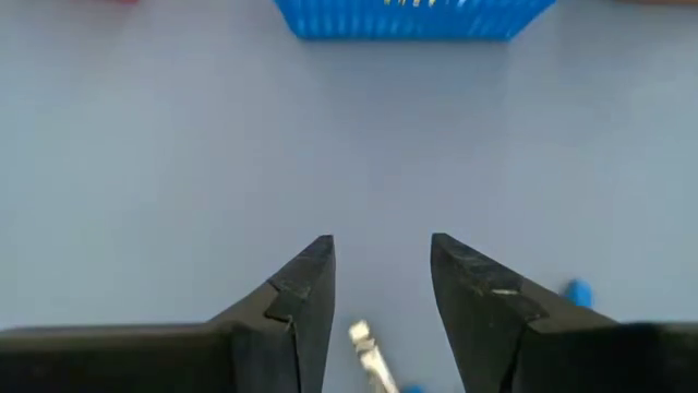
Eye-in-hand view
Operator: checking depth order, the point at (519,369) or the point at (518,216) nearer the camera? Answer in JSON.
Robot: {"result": "point at (519,369)"}
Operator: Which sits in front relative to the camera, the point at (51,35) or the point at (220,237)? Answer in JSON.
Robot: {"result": "point at (220,237)"}
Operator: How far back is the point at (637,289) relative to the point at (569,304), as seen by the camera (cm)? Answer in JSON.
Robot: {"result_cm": 10.2}
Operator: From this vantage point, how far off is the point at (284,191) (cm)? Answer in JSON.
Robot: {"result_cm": 17.9}
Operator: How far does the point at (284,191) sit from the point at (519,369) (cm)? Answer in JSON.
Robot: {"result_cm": 13.7}
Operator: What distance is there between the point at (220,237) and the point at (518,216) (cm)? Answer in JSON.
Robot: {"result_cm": 14.7}
